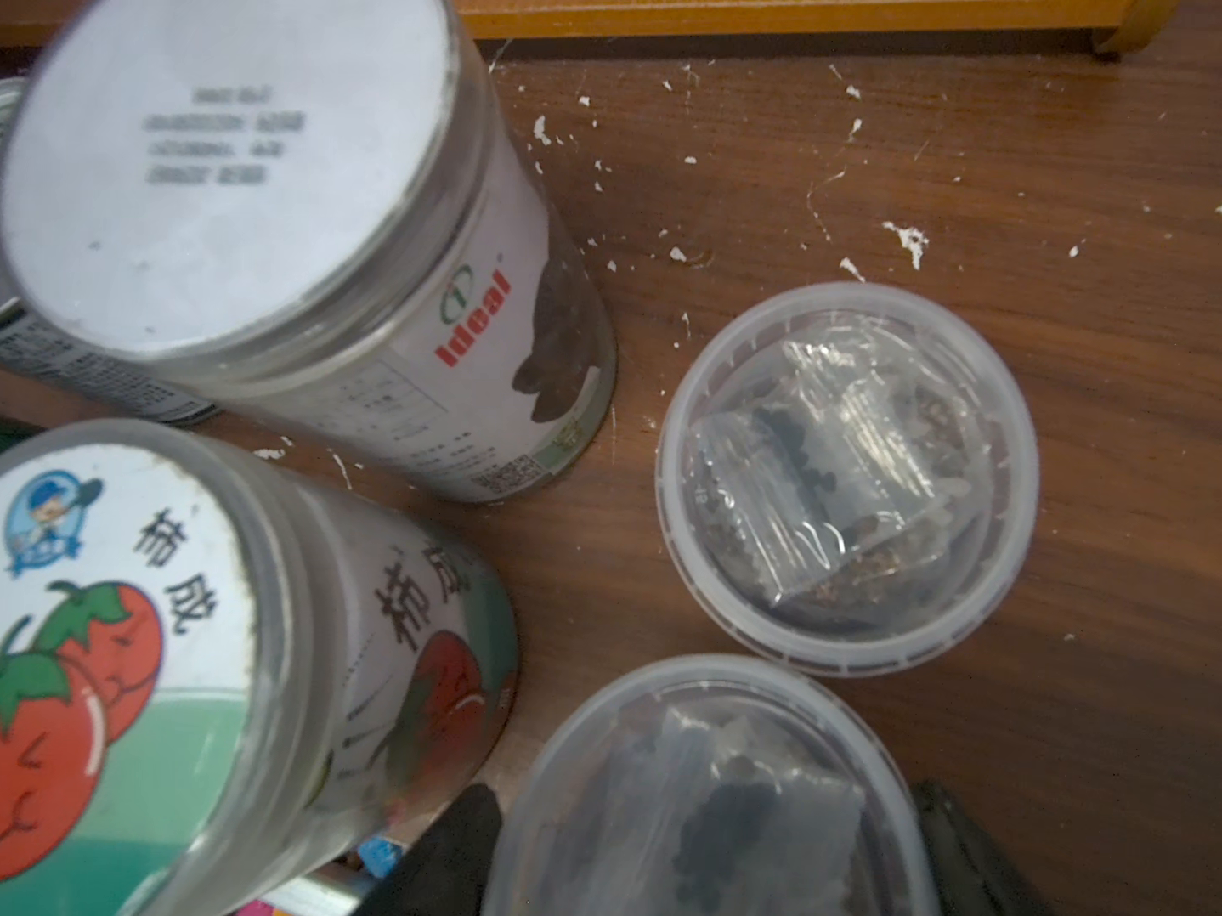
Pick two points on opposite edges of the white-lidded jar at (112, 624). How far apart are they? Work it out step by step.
Actual size ≈ 8.3 cm
Edge pixels: (22, 443), (248, 898)
Size in the image = √((248 - 22)² + (898 - 443)²) = 508 px
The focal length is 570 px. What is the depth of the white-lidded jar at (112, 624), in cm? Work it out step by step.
Distance = focal length × actual size / size in the image = 570 × 8.3 / 508 = 9.3 cm
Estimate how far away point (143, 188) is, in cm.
9.4
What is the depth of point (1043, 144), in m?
0.184
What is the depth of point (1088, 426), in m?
0.164
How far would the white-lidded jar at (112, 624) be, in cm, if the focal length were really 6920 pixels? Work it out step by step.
Distance = focal length × actual size / size in the image = 6920 × 8.3 / 508 = 113.1 cm
